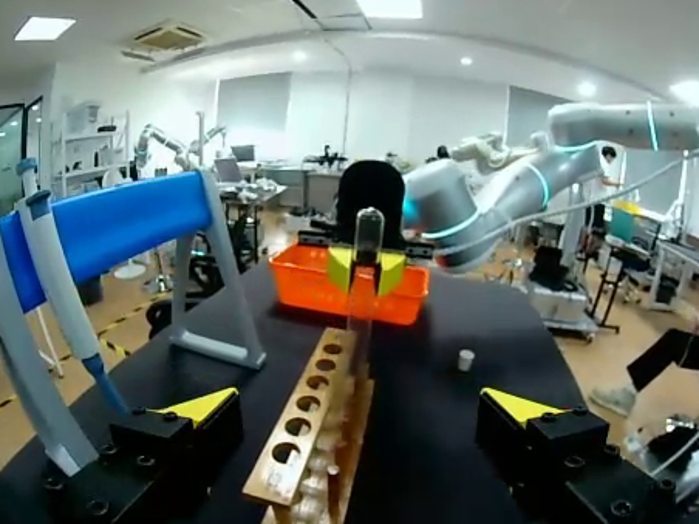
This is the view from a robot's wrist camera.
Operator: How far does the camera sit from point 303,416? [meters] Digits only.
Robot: 0.25
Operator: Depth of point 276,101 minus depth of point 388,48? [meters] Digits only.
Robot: 1.71
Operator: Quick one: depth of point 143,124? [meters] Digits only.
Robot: 4.23
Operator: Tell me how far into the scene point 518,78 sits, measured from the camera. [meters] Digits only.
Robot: 3.83
